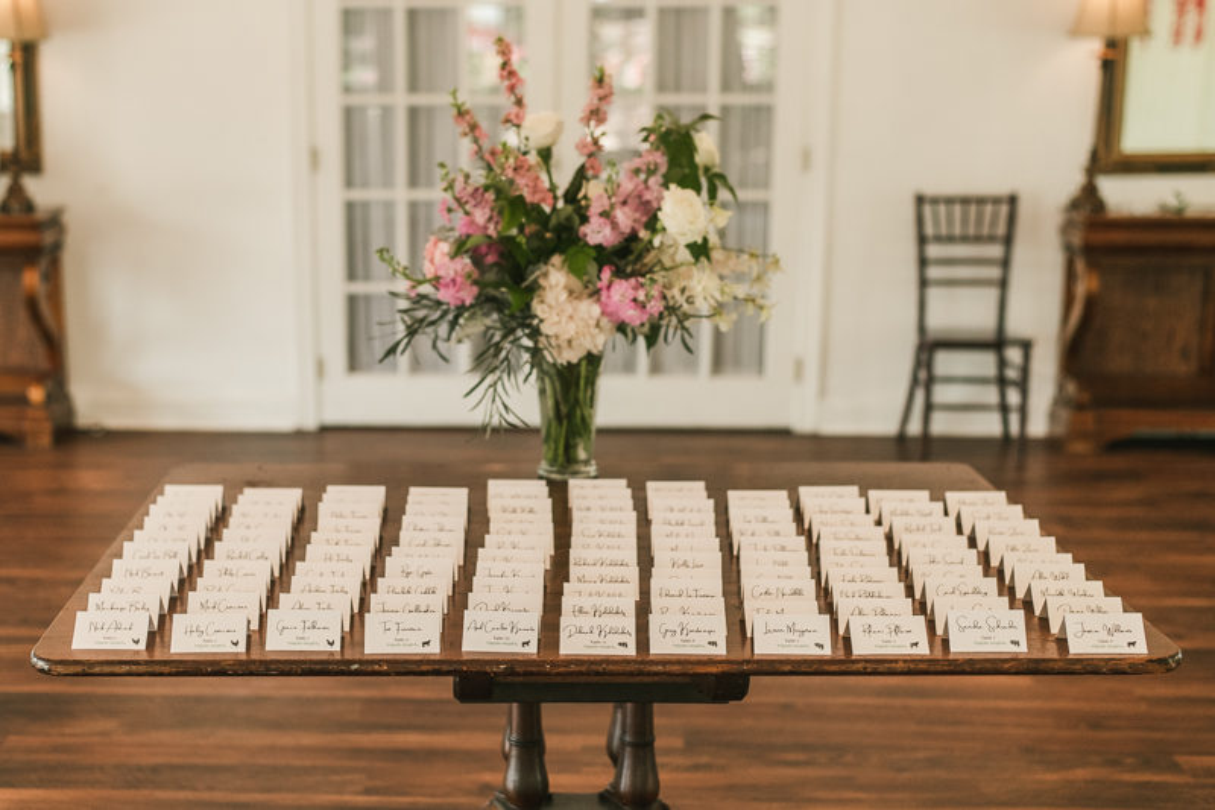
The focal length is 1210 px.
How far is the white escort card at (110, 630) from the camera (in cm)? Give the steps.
Endpoints: (74, 629), (148, 630)
Actual size: about 8.4 cm
Size in pixels = sqrt((148 - 74)^2 + (630 - 629)^2) = 74 px
Distance = focal length * actual size / size in pixels = 1210 * 8.4 / 74 = 137.4 cm
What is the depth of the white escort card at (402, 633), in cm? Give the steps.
Endpoints: (364, 633), (440, 633)
Actual size: about 8.8 cm
Size in pixels = 440 - 364 = 76 px
Distance = focal length * actual size / size in pixels = 1210 * 8.8 / 76 = 140.1 cm
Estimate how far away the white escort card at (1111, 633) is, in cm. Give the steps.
Endpoints: (1066, 633), (1144, 633)
Actual size: about 9.1 cm
Size in pixels = 1144 - 1066 = 78 px
Distance = focal length * actual size / size in pixels = 1210 * 9.1 / 78 = 141.2 cm
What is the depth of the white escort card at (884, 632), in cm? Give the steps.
Endpoints: (850, 635), (926, 634)
Actual size: about 8.7 cm
Size in pixels = sqrt((926 - 850)^2 + (635 - 634)^2) = 76 px
Distance = focal length * actual size / size in pixels = 1210 * 8.7 / 76 = 138.5 cm
